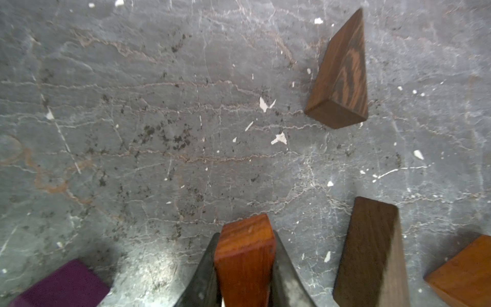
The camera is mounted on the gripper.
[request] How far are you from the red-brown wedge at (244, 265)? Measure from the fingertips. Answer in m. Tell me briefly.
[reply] The gap is 0.030 m.
